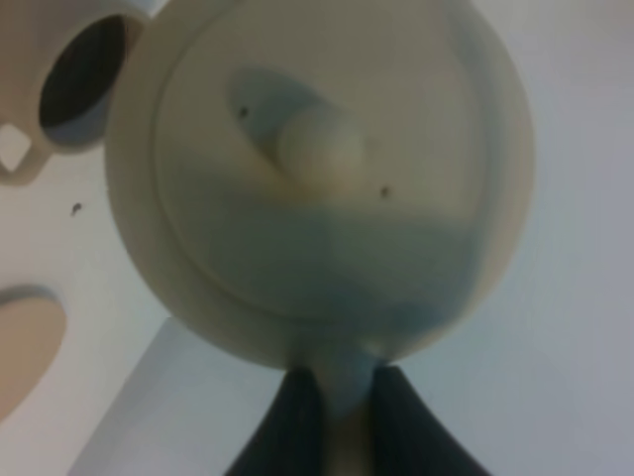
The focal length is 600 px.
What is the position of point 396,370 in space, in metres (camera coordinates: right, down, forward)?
(0.014, 0.024, 0.113)

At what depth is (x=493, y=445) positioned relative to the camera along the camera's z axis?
0.472 metres

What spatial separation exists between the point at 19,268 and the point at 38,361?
0.074 meters

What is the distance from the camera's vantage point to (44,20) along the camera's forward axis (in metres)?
0.172

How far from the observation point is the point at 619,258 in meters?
0.439

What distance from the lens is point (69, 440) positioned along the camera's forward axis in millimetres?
515

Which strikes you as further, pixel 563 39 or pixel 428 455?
pixel 563 39

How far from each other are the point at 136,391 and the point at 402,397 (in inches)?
19.80

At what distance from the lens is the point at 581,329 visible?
449 millimetres

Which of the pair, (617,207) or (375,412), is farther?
(617,207)

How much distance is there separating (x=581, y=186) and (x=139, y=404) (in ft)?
1.369

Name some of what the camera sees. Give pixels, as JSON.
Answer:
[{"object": "brown teapot", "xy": [322, 189]}]

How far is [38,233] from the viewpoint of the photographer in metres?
0.302

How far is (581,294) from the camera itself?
1.467ft

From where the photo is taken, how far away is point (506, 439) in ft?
1.541

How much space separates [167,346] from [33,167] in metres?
0.368

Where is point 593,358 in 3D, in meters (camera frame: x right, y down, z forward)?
(0.202, 0.088, 0.449)

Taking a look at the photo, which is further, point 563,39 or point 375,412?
point 563,39
